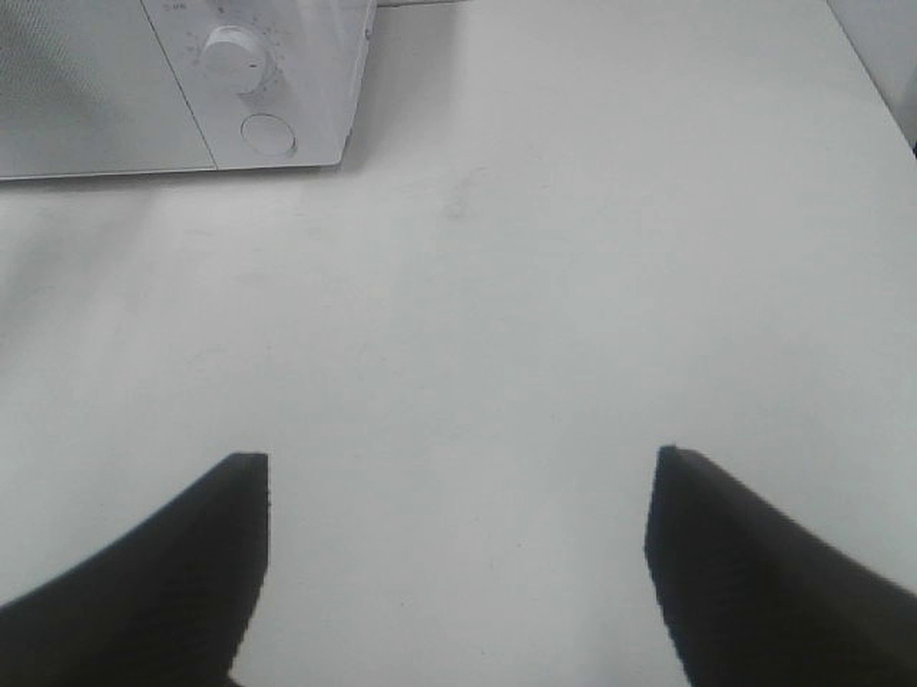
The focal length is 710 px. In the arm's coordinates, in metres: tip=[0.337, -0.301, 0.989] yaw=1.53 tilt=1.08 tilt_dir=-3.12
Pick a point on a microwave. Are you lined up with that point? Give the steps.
Microwave: pixel (174, 86)
Going straight down, the gripper lands: below the picture
Offset right in the picture ≈ -0.187 m
Offset up in the picture ≈ 0.356 m
Picture right, in the arm's axes = (cos(yaw), sin(yaw)) = (cos(1.53), sin(1.53)) = (0.041, 0.999)
Picture up, in the arm's axes = (-sin(yaw), cos(yaw)) = (-0.999, 0.041)
Move = offset right × picture right + offset up × picture up = -0.187 × (0.041, 0.999) + 0.356 × (-0.999, 0.041) = (-0.363, -0.172) m
Target = tip + move = (0.337, -0.301) + (-0.363, -0.172) = (-0.026, -0.473) m
Distance to move = √((-0.363)² + (-0.172)²) = 0.402 m
Lined up (within 0.02 m)? 0.402 ≥ 0.02, so no
